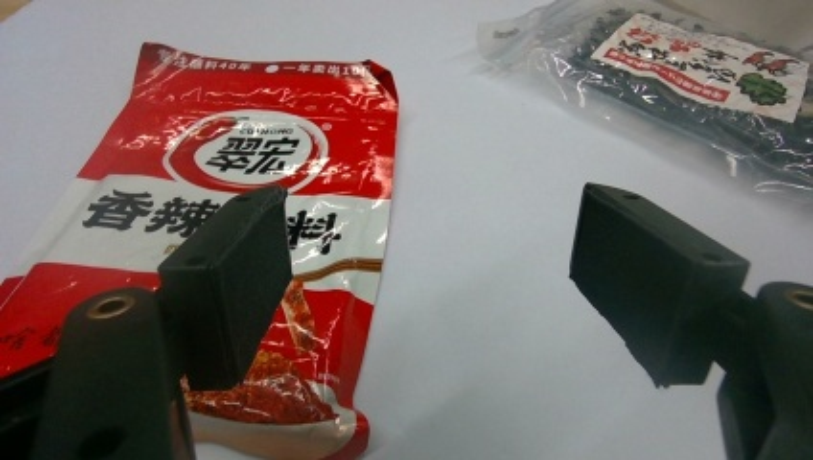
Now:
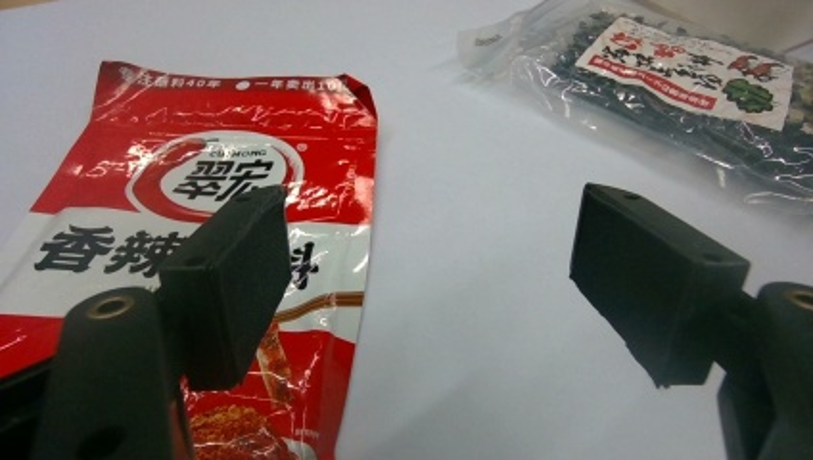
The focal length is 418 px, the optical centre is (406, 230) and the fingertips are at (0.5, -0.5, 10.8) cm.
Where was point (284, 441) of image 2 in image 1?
[308, 383]
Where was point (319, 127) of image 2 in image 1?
[342, 109]
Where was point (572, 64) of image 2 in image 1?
[588, 56]
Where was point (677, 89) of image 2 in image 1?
[691, 81]
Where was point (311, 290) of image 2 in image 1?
[334, 254]
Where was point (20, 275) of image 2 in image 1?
[70, 230]
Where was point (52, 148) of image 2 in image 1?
[96, 121]
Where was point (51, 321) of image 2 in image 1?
[98, 271]
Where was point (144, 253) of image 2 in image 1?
[180, 217]
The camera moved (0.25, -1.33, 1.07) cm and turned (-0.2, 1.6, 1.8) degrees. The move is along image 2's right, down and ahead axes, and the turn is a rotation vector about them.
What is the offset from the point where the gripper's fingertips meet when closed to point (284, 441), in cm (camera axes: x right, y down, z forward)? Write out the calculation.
In image 1: (308, 383)
Lens distortion: small
With the camera's turn undone = (308, 383) rotated by (0.2, -1.6, -1.8) degrees = (301, 386)
Shift in y = 386 − 441 = -55 px
Pixels from centre = 386 − 230 = 156 px
Depth = (focal length × move down − pixels from centre × move ahead) / shift = (418 × (-1.33) − 156 × 1.07) / (-55) = (-555.94 − 166.92) / (-55) = -722.86 / (-55) = 13.1 cm
Right of the camera = (x − centre x) × depth / focal length = (284 − 406) × 13.1 / 418 = -3.8 cm
Down from the camera = (y − centre y) × depth / focal length = (441 − 230) × 13.1 / 418 = 6.6 cm
From the fingertips = (right, down, depth) − fingertips = (-3.8, 6.6, 13.1) − (0.5, -0.5, 10.8) = (-4.3, 7.1, 2.3) cm
Between the fingers? no
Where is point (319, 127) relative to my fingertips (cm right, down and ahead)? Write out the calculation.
In image 1: (342, 109)
Lens distortion: small
With the camera's turn undone = (342, 109) rotated by (0.2, -1.6, -1.8) degrees = (326, 109)
Shift in y = 109 − 127 = -18 px
Pixels from centre = 109 − 230 = -121 px
Depth = (focal length × move down − pixels from centre × move ahead) / shift = (418 × (-1.33) − (-121) × 1.07) / (-18) = (-555.94 − (-129.47)) / (-18) = -426.47 / (-18) = 23.7 cm
Right of the camera = (x − centre x) × depth / focal length = (319 − 406) × 23.7 / 418 = -4.9 cm
Down from the camera = (y − centre y) × depth / focal length = (127 − 230) × 23.7 / 418 = -5.8 cm
From the fingertips = (right, down, depth) − fingertips = (-4.9, -5.8, 23.7) − (0.5, -0.5, 10.8) = (-5.4, -5.3, 12.9) cm
Between the fingers? no
